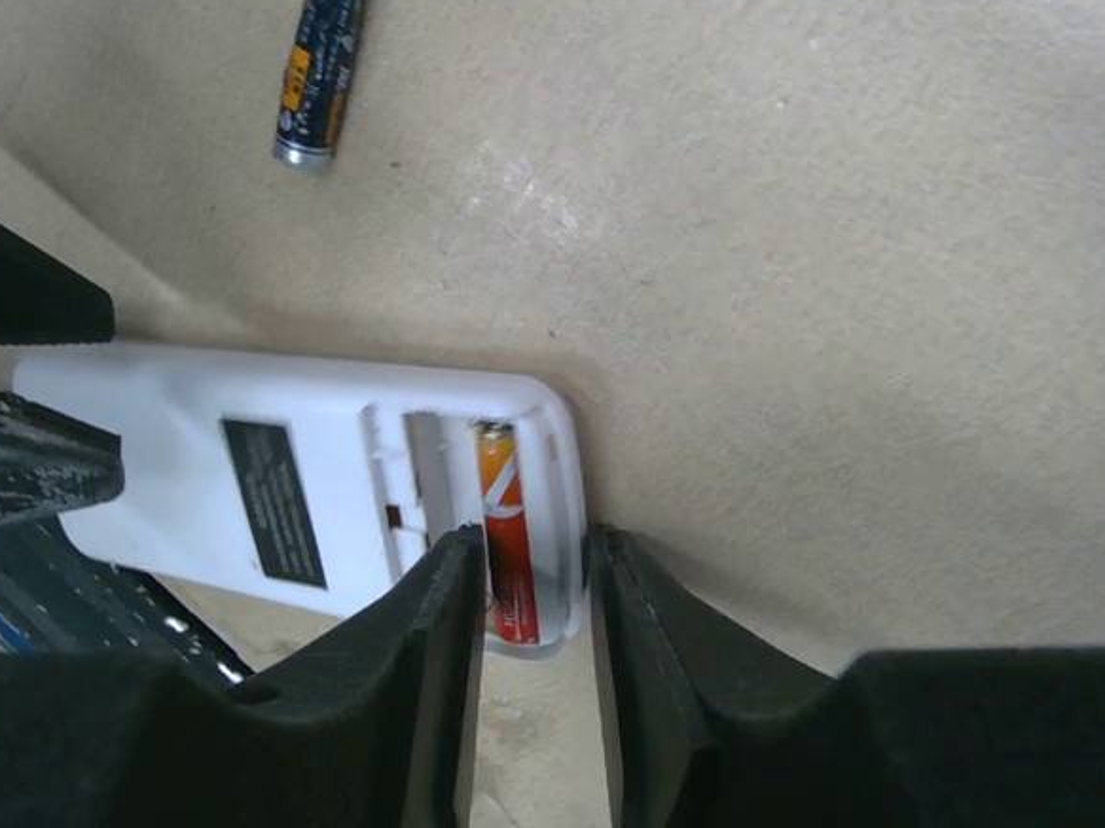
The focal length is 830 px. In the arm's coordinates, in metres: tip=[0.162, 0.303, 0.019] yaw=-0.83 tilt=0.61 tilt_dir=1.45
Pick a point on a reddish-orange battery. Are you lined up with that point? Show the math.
Reddish-orange battery: pixel (503, 535)
Spot straight below the gripper: (539, 530)
Offset right in the picture ≈ -0.004 m
Offset up in the picture ≈ 0.002 m
Picture right, in the arm's axes = (cos(yaw), sin(yaw)) = (cos(-0.83), sin(-0.83)) = (0.675, -0.738)
Picture up, in the arm's axes = (-sin(yaw), cos(yaw)) = (0.738, 0.675)
Move = offset right * picture right + offset up * picture up = -0.004 * (0.675, -0.738) + 0.002 * (0.738, 0.675) = (-0.001, 0.004) m
Target = tip + move = (0.162, 0.303) + (-0.001, 0.004) = (0.161, 0.307) m
Length of the move = sqrt((-0.001)^2 + 0.004^2) = 0.004 m
Lined up (within 0.02 m)? 0.004 < 0.02, so yes
